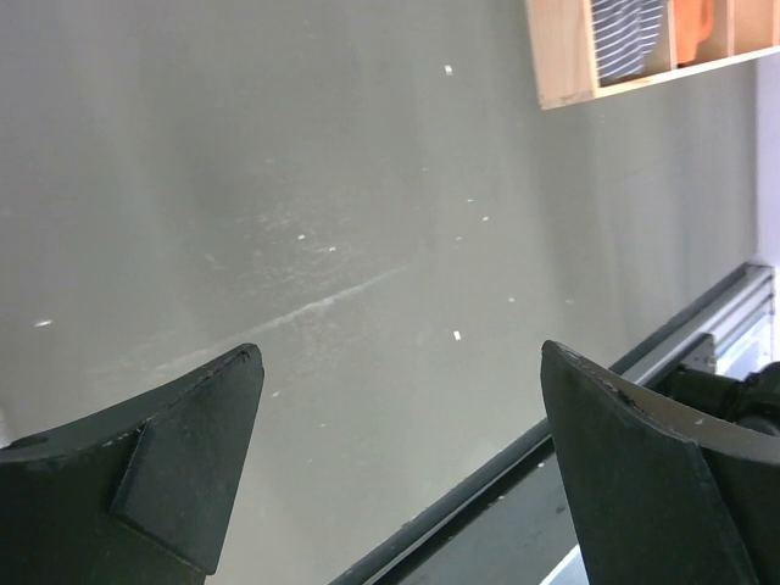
Question: how far away is the striped cloth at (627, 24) from the camera in this shot
[m]
Answer: 0.340 m.

Question: Left or right of the claw is the striped cloth?
Answer: Right, as far as I can tell.

